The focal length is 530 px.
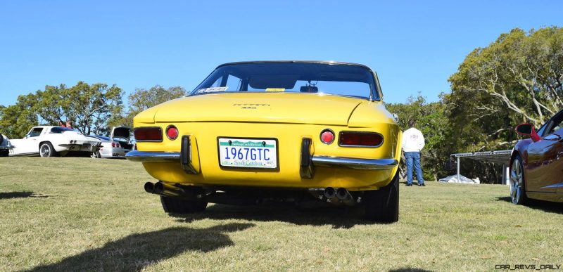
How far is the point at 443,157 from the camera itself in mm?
45375

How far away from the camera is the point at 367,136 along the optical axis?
149 inches

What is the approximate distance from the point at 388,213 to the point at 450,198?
10.4ft

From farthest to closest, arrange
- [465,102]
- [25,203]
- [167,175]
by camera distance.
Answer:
[465,102] → [25,203] → [167,175]

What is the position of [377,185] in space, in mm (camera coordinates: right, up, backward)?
(743, -387, -4129)

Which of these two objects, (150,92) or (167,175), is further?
(150,92)

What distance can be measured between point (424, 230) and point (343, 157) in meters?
0.92

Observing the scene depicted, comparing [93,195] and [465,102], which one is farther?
[465,102]

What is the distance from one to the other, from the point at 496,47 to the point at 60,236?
28806 mm

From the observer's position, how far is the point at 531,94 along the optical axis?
27.4 meters

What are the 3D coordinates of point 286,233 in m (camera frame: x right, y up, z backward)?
(0.04, -0.70, -3.81)

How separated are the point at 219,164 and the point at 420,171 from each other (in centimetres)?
878

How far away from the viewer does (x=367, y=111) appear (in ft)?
13.0

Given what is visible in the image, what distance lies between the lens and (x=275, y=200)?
4.27 m

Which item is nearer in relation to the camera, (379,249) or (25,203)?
(379,249)

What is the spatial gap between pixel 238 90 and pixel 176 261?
7.77ft

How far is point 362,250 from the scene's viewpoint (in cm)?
321

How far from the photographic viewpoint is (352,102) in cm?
426

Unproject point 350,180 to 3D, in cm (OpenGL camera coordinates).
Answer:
(51, -33, -392)

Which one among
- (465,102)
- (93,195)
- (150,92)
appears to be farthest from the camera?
(150,92)

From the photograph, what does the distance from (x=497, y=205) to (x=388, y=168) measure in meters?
2.99

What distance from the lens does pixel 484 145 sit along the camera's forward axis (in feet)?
105

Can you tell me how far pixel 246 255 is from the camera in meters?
3.03
